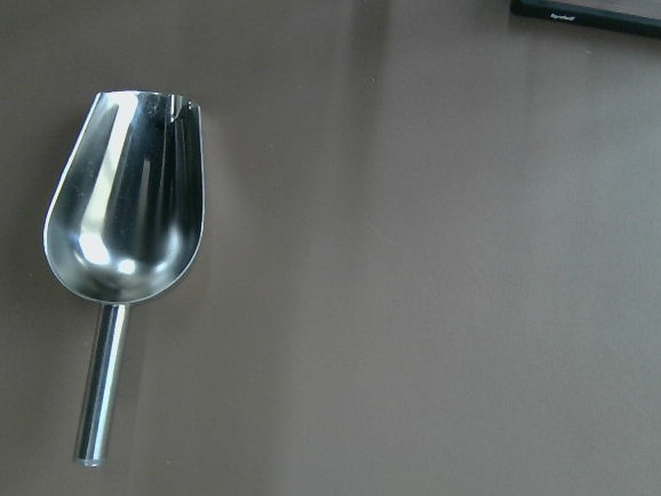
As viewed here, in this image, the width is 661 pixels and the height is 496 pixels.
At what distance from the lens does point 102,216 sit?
34.1 cm

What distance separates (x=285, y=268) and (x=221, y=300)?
1.92 inches

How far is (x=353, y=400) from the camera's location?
0.36 meters

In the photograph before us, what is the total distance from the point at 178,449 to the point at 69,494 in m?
0.08

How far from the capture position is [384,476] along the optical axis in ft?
1.16

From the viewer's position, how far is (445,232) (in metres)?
0.36

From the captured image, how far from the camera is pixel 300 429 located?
0.36 metres

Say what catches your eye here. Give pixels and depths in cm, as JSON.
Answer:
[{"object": "scoop", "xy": [129, 207], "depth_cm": 34.5}]

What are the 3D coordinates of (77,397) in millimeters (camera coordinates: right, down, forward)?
(-173, 102, 360)

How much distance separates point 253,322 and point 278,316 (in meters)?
0.02

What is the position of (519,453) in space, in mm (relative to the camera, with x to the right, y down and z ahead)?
(127, 137, 353)

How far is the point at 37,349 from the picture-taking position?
1.186 ft

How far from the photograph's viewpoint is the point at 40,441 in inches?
14.15

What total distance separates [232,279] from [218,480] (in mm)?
136

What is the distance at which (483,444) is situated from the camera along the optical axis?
0.35 meters
